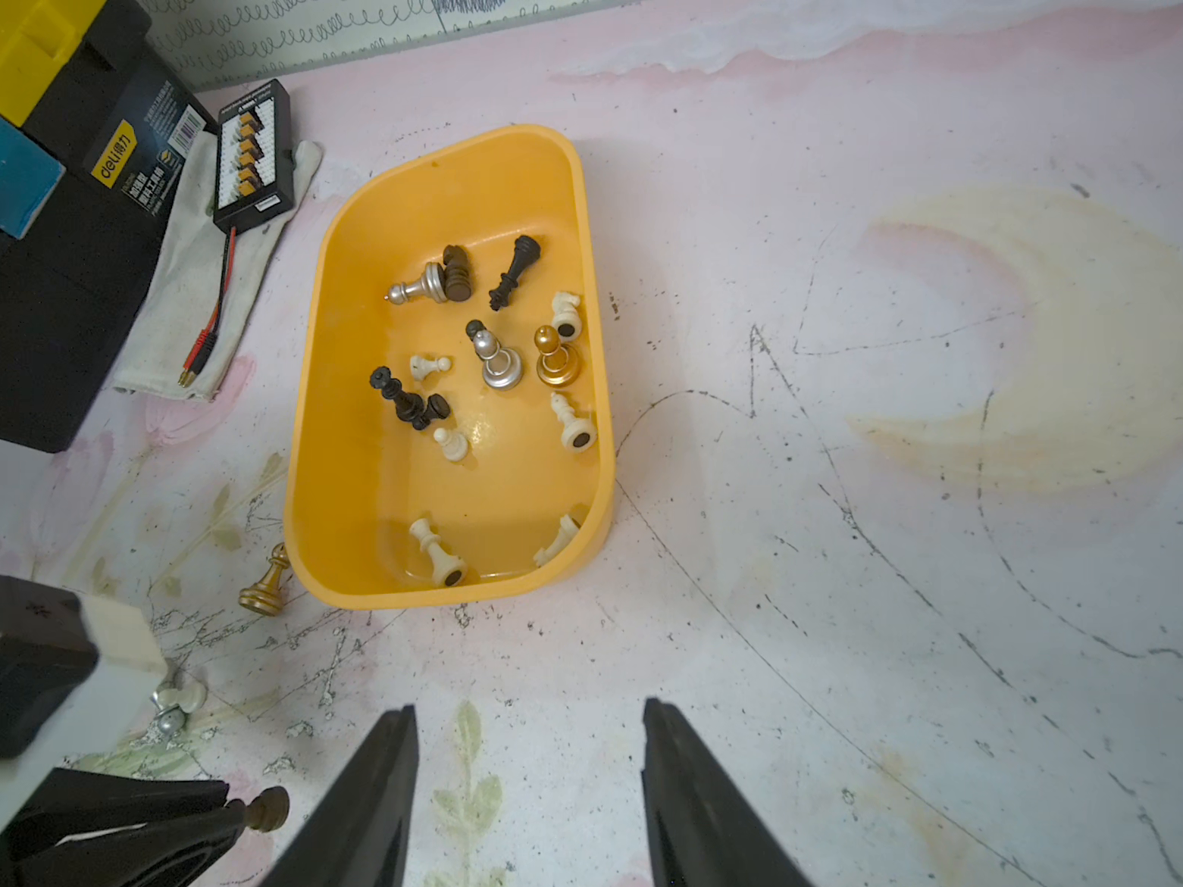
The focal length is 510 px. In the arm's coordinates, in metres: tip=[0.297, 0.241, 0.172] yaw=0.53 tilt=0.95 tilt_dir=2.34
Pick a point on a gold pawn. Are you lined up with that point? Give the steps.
Gold pawn: at (264, 594)
Where the gripper would land, going straight down: (633, 717)
Gap right in the image ~ -0.204 m
Gap up in the image ~ 0.057 m
Image right, in the arm's axes = (cos(yaw), sin(yaw)) = (cos(0.53), sin(0.53)) = (0.863, 0.506)
Image up, in the arm's axes = (-sin(yaw), cos(yaw)) = (-0.506, 0.863)
Move = gap right * image right + gap up * image up = -0.204 * (0.863, 0.506) + 0.057 * (-0.506, 0.863) = (-0.205, -0.054) m
Goal = tip + move = (0.297, 0.241) + (-0.205, -0.054) = (0.092, 0.187) m
Length of the move = sqrt((-0.205)**2 + (-0.054)**2) = 0.212 m
Lined up (within 0.02 m)? 0.212 >= 0.02, so no
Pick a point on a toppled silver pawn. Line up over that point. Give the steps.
Toppled silver pawn: at (501, 357)
Where the gripper would land, going straight down: (633, 717)
Gap right in the image ~ -0.057 m
Gap up in the image ~ 0.174 m
Image right, in the arm's axes = (cos(yaw), sin(yaw)) = (cos(0.53), sin(0.53)) = (0.863, 0.506)
Image up, in the arm's axes = (-sin(yaw), cos(yaw)) = (-0.506, 0.863)
Move = gap right * image right + gap up * image up = -0.057 * (0.863, 0.506) + 0.174 * (-0.506, 0.863) = (-0.137, 0.121) m
Goal = tip + move = (0.297, 0.241) + (-0.137, 0.121) = (0.160, 0.362) m
Length of the move = sqrt((-0.137)**2 + 0.121**2) = 0.183 m
Already lined up (within 0.02 m)? 0.183 >= 0.02, so no
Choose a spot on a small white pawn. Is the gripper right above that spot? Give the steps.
Small white pawn: at (450, 566)
Where the gripper would land, going straight down: (633, 717)
Gap right in the image ~ -0.086 m
Gap up in the image ~ 0.065 m
Image right, in the arm's axes = (cos(yaw), sin(yaw)) = (cos(0.53), sin(0.53)) = (0.863, 0.506)
Image up, in the arm's axes = (-sin(yaw), cos(yaw)) = (-0.506, 0.863)
Move = gap right * image right + gap up * image up = -0.086 * (0.863, 0.506) + 0.065 * (-0.506, 0.863) = (-0.107, 0.013) m
Goal = tip + move = (0.297, 0.241) + (-0.107, 0.013) = (0.190, 0.254) m
Length of the move = sqrt((-0.107)**2 + 0.013**2) = 0.108 m
Lined up (within 0.02 m)? 0.108 >= 0.02, so no
